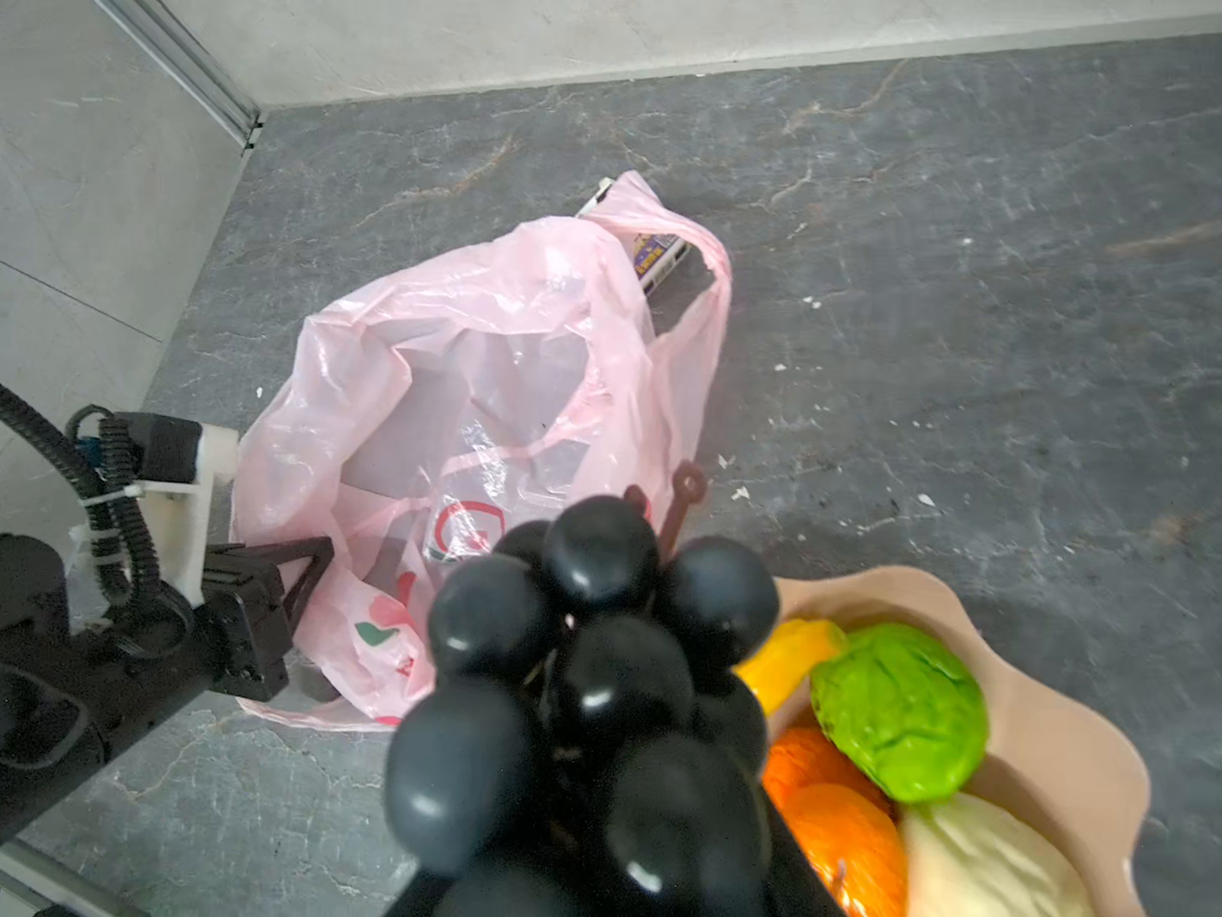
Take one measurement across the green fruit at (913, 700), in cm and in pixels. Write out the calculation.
Real size ≈ 6.3 cm
Edge pixels: (853, 761), (956, 657)
Size in pixels = sqrt((956 - 853)^2 + (761 - 657)^2) = 146 px
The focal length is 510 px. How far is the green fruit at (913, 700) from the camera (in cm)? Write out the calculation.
Depth = focal length * real size / size in pixels = 510 * 6.3 / 146 = 22.0 cm
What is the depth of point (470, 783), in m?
0.07
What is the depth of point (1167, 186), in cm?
33.6
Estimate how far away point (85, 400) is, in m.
0.55
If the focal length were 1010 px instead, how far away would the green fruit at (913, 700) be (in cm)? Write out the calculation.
Depth = focal length * real size / size in pixels = 1010 * 6.3 / 146 = 43.6 cm
